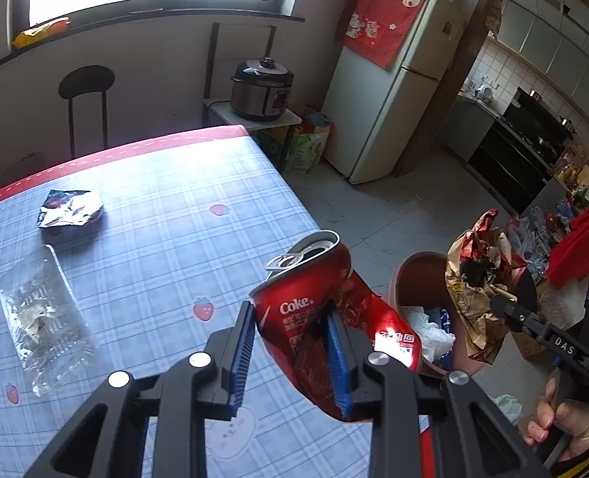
Measure the straight-line distance from the crushed red Coke can at (x=323, y=308) to pixel (x=293, y=461).
=> 22.3 cm
Let me know whether the crushed red Coke can at (x=323, y=308) is farther from the camera than 26 cm.
=> No
How much distance separates the camera from pixel (x=359, y=178)?
=> 173.4 cm
Depth of pixel (x=407, y=158) from the viewer?
=> 188.5 cm
Is the gap between the camera and pixel (x=197, y=185) smaller than 89 cm?
=> Yes
